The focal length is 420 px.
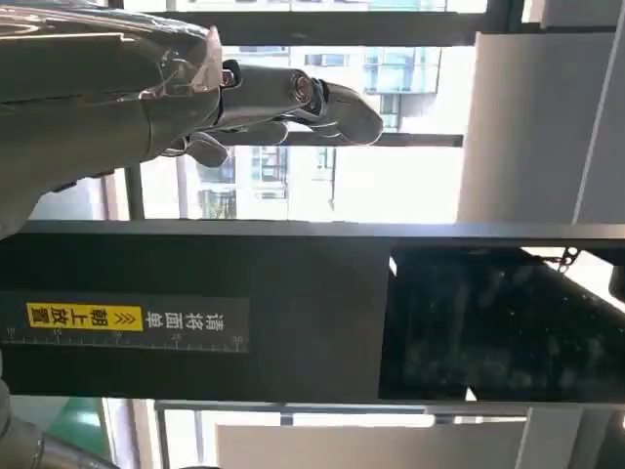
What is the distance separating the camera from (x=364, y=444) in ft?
9.820

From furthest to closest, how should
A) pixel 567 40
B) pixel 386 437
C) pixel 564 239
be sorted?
pixel 386 437, pixel 567 40, pixel 564 239

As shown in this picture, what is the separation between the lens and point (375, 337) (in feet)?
1.040

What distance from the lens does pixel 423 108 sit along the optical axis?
2.300 metres

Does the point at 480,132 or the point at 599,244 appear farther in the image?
the point at 480,132

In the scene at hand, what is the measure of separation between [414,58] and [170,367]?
226.9 centimetres

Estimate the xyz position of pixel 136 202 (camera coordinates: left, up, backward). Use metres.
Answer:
(1.046, 0.188, -2.397)

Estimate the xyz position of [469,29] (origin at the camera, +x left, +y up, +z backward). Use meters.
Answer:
(-0.788, 1.037, -2.173)

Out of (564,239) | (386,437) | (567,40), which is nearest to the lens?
(564,239)

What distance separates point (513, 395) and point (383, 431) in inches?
115.42

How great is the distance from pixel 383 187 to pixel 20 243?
2243mm

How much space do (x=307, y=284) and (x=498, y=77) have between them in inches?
85.86

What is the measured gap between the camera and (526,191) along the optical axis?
224.0 cm

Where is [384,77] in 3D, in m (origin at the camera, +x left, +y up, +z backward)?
(-0.377, 0.836, -2.261)

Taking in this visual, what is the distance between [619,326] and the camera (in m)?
0.321

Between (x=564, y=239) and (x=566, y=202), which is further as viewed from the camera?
(x=566, y=202)

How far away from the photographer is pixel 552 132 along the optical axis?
2.174m

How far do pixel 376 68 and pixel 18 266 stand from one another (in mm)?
2229

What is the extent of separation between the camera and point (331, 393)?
331 mm

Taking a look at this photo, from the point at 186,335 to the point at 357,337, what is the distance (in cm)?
13.0

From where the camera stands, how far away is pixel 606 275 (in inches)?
12.12

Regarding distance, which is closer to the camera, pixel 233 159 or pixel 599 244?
pixel 599 244

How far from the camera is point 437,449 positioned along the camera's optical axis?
3.005 m
